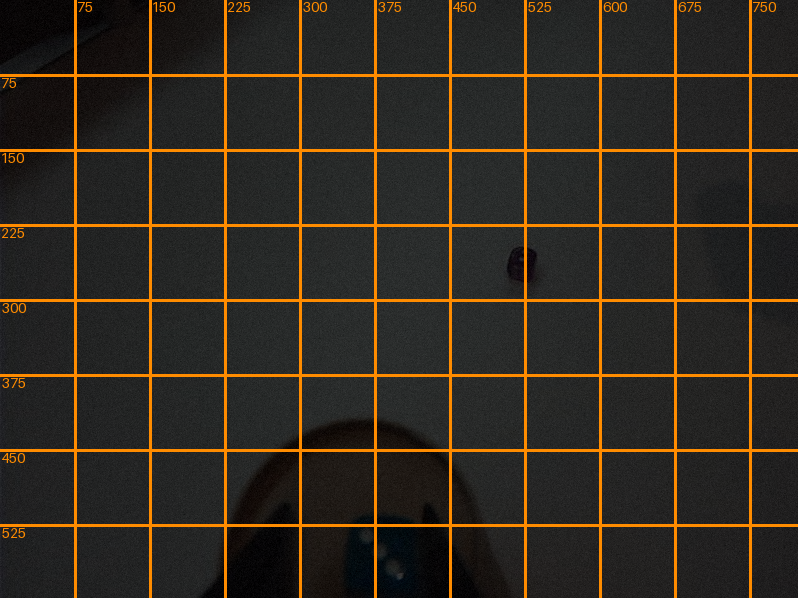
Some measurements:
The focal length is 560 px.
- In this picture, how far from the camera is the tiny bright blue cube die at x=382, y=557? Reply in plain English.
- Close to 104 millimetres.
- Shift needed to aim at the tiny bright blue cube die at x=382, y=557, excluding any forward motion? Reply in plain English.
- Move 4 millimetres to the right and 13 millimetres down.
